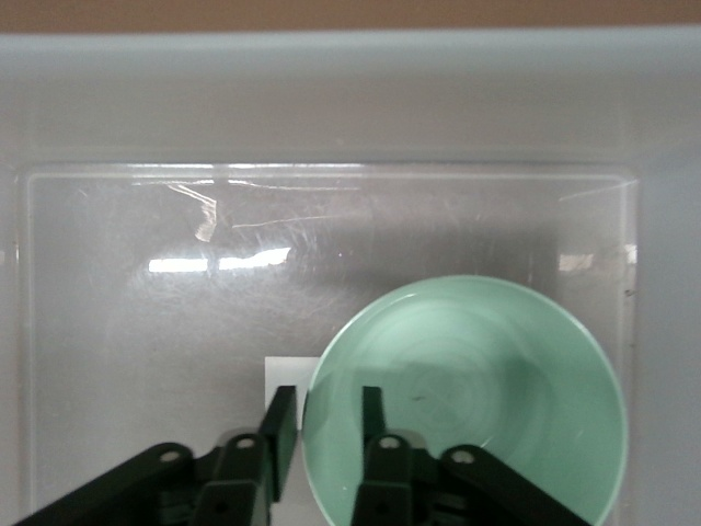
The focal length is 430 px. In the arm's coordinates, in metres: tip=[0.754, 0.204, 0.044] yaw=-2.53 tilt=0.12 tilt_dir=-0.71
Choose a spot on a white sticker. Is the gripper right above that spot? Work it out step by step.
White sticker: at (283, 374)
Spot straight below the gripper: (332, 409)
Gap right in the image ≈ -0.026 m
Gap up in the image ≈ 0.011 m
Image right, in the arm's axes = (cos(yaw), sin(yaw)) = (cos(-2.53), sin(-2.53)) = (-0.819, -0.574)
Image up, in the arm's axes = (-sin(yaw), cos(yaw)) = (0.574, -0.819)
Move = gap right * image right + gap up * image up = -0.026 * (-0.819, -0.574) + 0.011 * (0.574, -0.819) = (0.028, 0.006) m
Goal = tip + move = (0.754, 0.204) + (0.028, 0.006) = (0.782, 0.210) m
Length of the move = sqrt(0.028^2 + 0.006^2) = 0.029 m
Lined up (within 0.02 m)? 0.029 >= 0.02, so no
